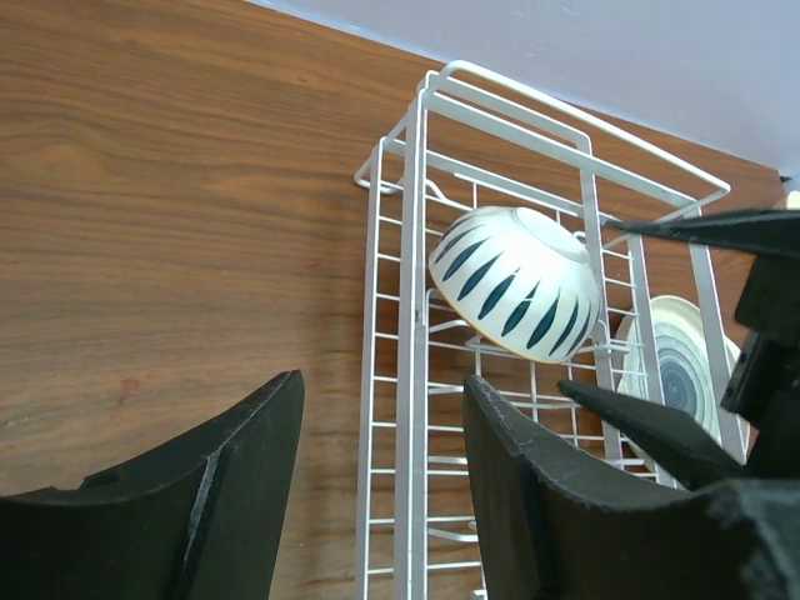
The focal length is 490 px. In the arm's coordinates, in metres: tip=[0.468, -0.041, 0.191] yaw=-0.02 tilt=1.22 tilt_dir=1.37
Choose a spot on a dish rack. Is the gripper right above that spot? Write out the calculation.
Dish rack: pixel (415, 528)
Going straight down, the gripper lands at: (264, 428)
Error right in the picture: about 0.048 m
Error up in the picture: about -0.048 m
Picture right, in the arm's axes = (cos(yaw), sin(yaw)) = (cos(-0.02), sin(-0.02)) = (1.000, -0.020)
Picture up, in the arm's axes = (-sin(yaw), cos(yaw)) = (0.020, 1.000)
Move = error right * picture right + error up * picture up = 0.048 * (1.000, -0.020) + (-0.048) * (0.020, 1.000) = (0.047, -0.049) m
Target = tip + move = (0.468, -0.041) + (0.047, -0.049) = (0.515, -0.090) m
Length of the move = sqrt(0.047^2 + (-0.049)^2) = 0.068 m
Lined up (within 0.02 m)? 0.068 >= 0.02, so no
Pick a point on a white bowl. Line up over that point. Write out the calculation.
White bowl: pixel (513, 271)
Going straight down, the gripper lands at: (264, 428)
Error right in the picture: about 0.098 m
Error up in the picture: about 0.075 m
Picture right, in the arm's axes = (cos(yaw), sin(yaw)) = (cos(-0.02), sin(-0.02)) = (1.000, -0.020)
Picture up, in the arm's axes = (-sin(yaw), cos(yaw)) = (0.020, 1.000)
Move = error right * picture right + error up * picture up = 0.098 * (1.000, -0.020) + 0.075 * (0.020, 1.000) = (0.100, 0.073) m
Target = tip + move = (0.468, -0.041) + (0.100, 0.073) = (0.568, 0.032) m
Length of the move = sqrt(0.100^2 + 0.073^2) = 0.124 m
Lined up to begin with (within 0.02 m)? 0.124 >= 0.02, so no
